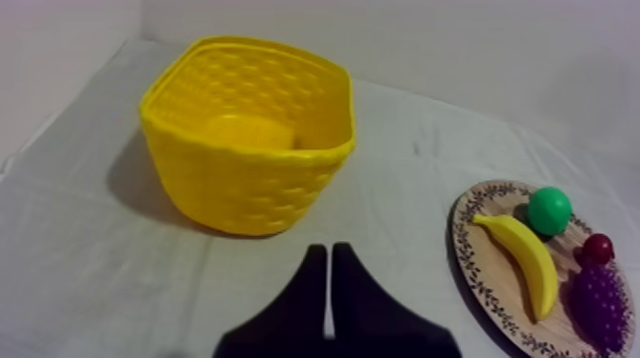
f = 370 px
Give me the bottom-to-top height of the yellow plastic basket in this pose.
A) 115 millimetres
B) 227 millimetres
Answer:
A)
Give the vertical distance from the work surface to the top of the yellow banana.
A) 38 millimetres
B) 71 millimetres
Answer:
A)
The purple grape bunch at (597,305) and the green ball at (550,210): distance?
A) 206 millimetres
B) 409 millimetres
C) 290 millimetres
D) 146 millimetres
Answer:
D)
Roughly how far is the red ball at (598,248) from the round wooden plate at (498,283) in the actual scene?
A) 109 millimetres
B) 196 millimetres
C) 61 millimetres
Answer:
B)
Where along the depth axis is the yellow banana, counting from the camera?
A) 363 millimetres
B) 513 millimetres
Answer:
A)
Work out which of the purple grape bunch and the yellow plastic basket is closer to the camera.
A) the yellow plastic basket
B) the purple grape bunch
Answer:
B)
